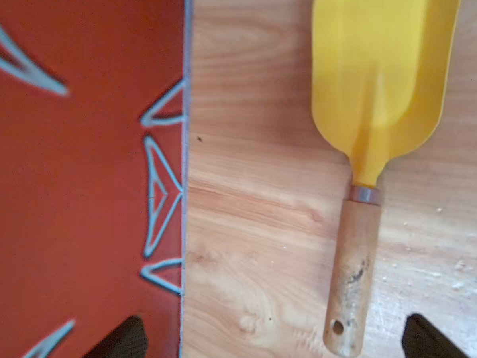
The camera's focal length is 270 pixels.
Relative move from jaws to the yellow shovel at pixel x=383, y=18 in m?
0.060 m right / 0.094 m up / 0.103 m forward
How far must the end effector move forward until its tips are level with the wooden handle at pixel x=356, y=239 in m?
roughly 0.053 m
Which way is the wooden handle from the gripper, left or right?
right
